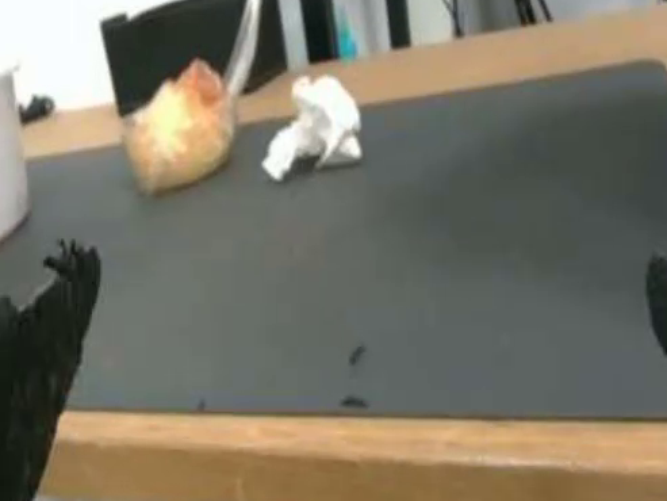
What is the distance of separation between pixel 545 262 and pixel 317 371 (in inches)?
4.36

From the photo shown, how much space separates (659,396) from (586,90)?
1.091 ft

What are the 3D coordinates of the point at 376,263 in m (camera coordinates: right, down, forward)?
(0.021, 0.005, 0.332)

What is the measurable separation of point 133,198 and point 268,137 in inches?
5.06

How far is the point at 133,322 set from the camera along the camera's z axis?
33.7 centimetres

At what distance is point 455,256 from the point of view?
12.55 inches

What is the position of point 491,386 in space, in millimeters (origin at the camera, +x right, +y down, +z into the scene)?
(55, 36, 230)

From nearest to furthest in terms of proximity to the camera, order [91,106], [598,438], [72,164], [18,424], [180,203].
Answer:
[18,424], [598,438], [180,203], [72,164], [91,106]

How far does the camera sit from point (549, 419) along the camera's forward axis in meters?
0.21

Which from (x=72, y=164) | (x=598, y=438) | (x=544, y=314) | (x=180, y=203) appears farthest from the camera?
(x=72, y=164)

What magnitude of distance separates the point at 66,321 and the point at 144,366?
0.631 feet

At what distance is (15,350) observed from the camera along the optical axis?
95mm

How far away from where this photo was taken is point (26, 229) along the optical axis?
0.52 m

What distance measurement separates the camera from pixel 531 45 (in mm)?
699

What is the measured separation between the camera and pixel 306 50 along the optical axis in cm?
110.6

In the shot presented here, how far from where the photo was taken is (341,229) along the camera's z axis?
1.246ft

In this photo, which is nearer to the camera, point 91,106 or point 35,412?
point 35,412

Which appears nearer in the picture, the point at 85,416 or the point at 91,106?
the point at 85,416

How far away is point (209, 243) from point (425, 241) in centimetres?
13.9

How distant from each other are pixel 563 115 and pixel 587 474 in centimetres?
31.0

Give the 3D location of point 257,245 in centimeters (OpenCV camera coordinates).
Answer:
(-4.5, -0.2, 38.6)

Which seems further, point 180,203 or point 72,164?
point 72,164

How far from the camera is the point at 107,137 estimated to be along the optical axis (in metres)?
0.78
